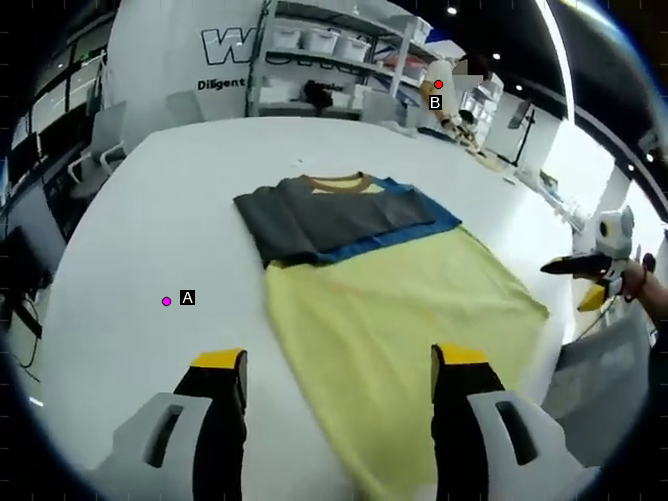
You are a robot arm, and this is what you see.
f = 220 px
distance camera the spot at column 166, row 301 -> 15.8 centimeters
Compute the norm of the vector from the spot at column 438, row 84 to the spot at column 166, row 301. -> 185.7 centimeters
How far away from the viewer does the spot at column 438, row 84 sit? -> 116.5 centimeters
